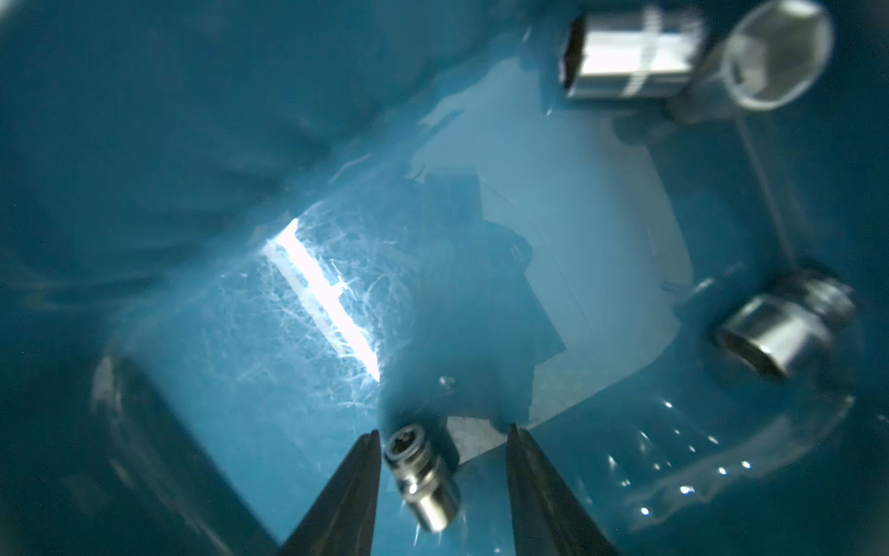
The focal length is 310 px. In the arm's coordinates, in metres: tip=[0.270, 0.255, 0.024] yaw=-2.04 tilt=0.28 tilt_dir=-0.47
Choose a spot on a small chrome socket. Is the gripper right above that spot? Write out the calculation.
Small chrome socket: pixel (421, 476)
Spot straight below the gripper: (441, 426)
Error right in the picture ≈ -0.006 m
Error up in the picture ≈ -0.008 m
Picture right, in the arm's axes = (cos(yaw), sin(yaw)) = (cos(-2.04), sin(-2.04)) = (-0.452, -0.892)
Picture up, in the arm's axes = (-sin(yaw), cos(yaw)) = (0.892, -0.452)
Move = error right · picture right + error up · picture up = -0.006 · (-0.452, -0.892) + (-0.008) · (0.892, -0.452) = (-0.004, 0.009) m
Target = tip + move = (0.270, 0.255) + (-0.004, 0.009) = (0.266, 0.264) m
Distance to move = √((-0.004)² + 0.009²) = 0.010 m
Lined up (within 0.02 m)? 0.010 < 0.02, so yes
